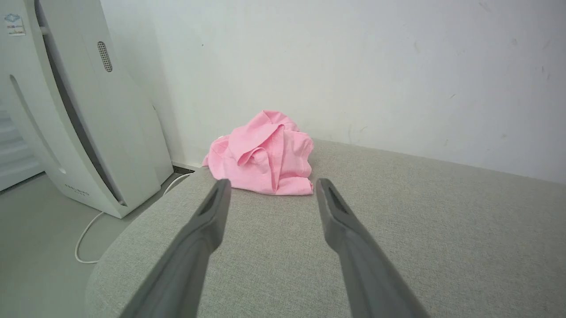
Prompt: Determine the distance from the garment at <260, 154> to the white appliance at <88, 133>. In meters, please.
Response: 0.628 metres

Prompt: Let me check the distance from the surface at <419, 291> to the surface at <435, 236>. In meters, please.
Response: 0.082 metres

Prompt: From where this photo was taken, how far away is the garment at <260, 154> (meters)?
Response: 0.342 metres

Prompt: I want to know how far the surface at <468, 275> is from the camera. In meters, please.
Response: 0.230 metres

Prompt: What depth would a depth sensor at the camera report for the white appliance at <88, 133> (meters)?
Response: 0.645 metres

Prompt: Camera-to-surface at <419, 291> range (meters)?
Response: 0.221 metres

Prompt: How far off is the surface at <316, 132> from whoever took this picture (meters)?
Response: 0.735 metres

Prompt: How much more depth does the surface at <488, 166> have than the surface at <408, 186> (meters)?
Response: 0.218 metres

